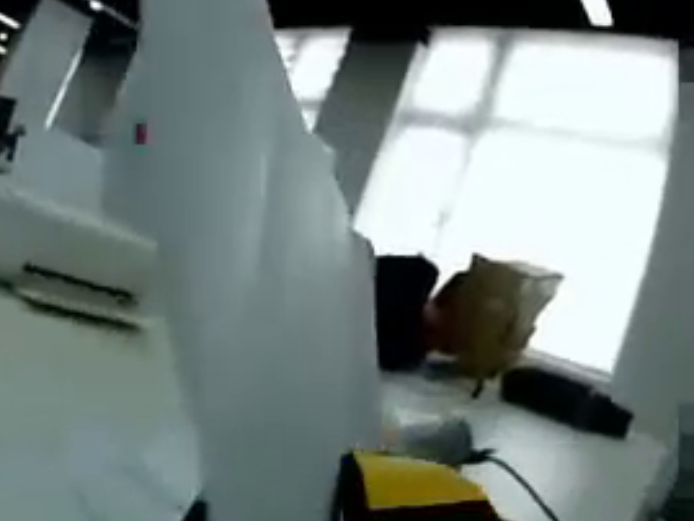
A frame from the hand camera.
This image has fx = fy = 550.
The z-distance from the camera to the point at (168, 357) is 82 cm.
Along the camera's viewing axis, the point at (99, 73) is 512 cm out.
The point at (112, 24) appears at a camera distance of 528 cm.
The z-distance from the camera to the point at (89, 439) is 44 cm.
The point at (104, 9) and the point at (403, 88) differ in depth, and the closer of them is the point at (403, 88).
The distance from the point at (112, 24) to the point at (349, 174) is 374 cm.
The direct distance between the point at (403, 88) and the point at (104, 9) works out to 381 cm.
